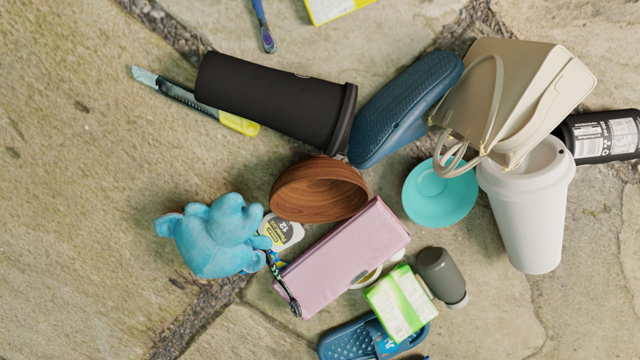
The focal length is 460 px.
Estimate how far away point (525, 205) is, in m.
0.65
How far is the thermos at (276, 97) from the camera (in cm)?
63.6
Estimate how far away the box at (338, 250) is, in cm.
74.7
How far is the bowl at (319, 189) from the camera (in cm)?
68.8
